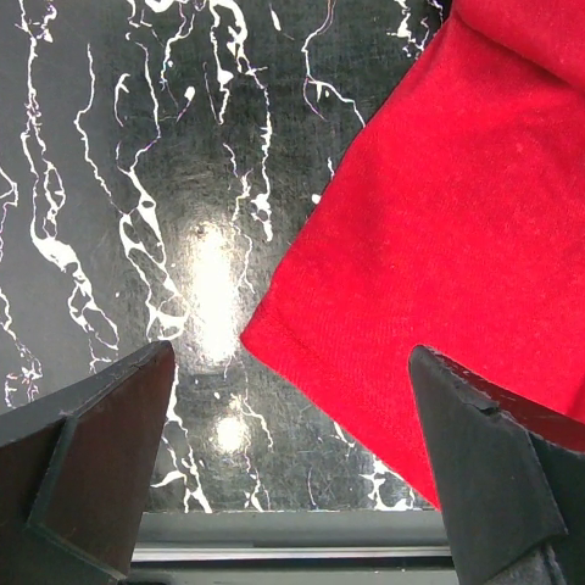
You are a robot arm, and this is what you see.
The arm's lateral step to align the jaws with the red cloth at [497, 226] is 4 in to the right.
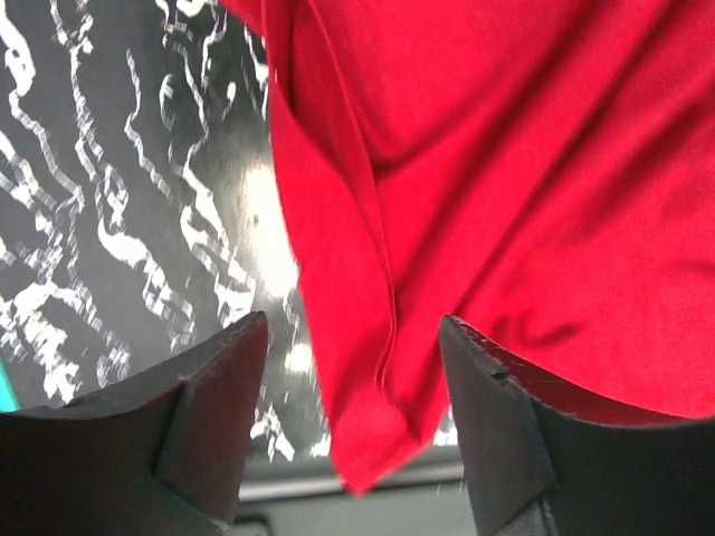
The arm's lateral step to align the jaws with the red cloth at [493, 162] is 3 in to the right.
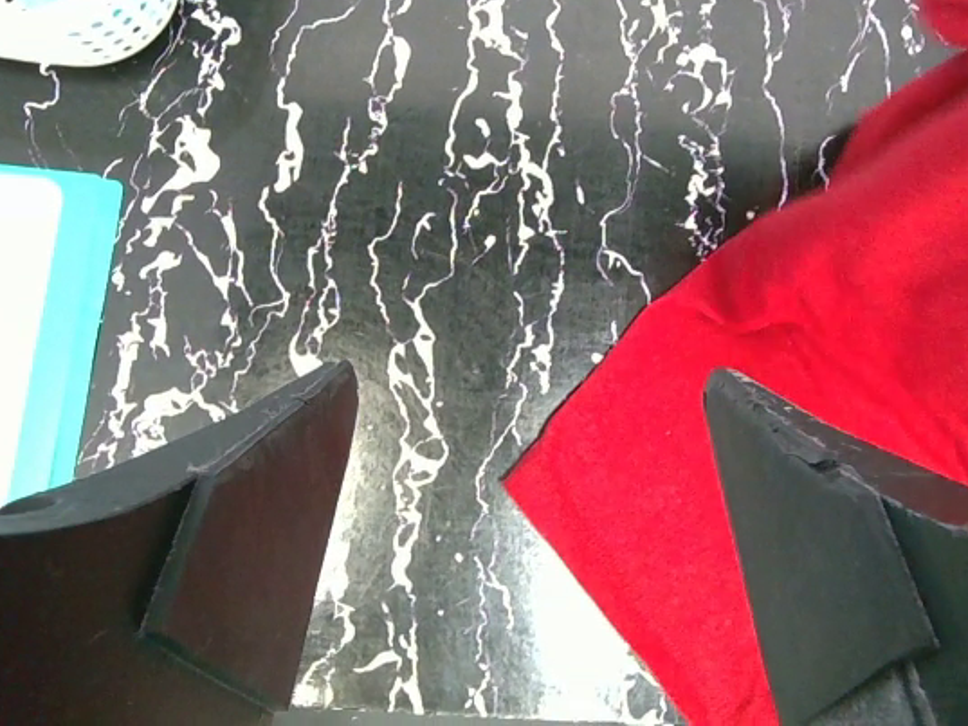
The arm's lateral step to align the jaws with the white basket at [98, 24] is 9 in to the left.
